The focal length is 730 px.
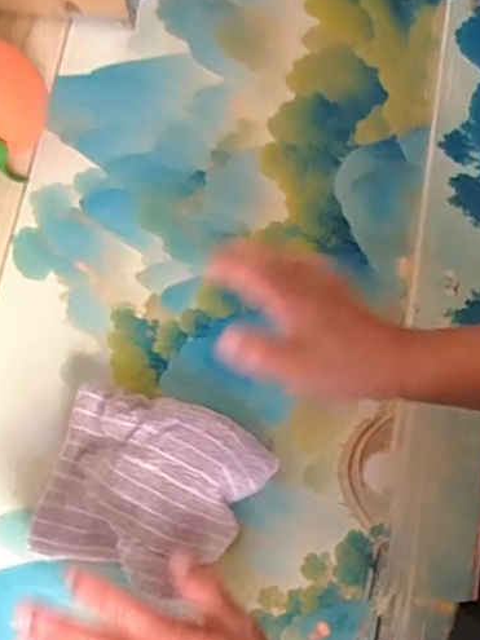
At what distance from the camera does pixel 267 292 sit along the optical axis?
0.46 metres

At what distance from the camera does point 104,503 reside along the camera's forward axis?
1.595ft

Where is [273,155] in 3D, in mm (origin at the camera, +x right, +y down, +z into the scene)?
(28, -134, 634)

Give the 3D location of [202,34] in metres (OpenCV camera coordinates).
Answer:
(-0.032, -0.247, 0.684)

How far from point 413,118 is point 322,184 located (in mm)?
99

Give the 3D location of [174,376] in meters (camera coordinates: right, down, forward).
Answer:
(-0.051, 0.045, 0.565)

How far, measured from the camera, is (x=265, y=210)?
0.62 m

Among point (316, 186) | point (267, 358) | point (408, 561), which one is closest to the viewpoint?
point (267, 358)

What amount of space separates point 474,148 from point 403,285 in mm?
141

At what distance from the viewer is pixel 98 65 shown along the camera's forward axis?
682mm

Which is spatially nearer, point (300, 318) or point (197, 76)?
point (300, 318)

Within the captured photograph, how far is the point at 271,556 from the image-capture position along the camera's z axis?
0.50 meters

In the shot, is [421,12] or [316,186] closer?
[316,186]

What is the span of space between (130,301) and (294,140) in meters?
0.20

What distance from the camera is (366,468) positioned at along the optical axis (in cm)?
52.8

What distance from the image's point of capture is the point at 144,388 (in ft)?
1.83

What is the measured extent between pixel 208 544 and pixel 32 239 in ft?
0.97

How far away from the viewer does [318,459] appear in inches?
20.99

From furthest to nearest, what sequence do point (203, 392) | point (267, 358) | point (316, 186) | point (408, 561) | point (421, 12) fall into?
point (421, 12) > point (316, 186) > point (203, 392) > point (408, 561) > point (267, 358)

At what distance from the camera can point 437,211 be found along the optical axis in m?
0.61

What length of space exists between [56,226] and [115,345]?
118 mm

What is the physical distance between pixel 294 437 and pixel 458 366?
0.529 ft

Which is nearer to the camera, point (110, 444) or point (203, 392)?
point (110, 444)
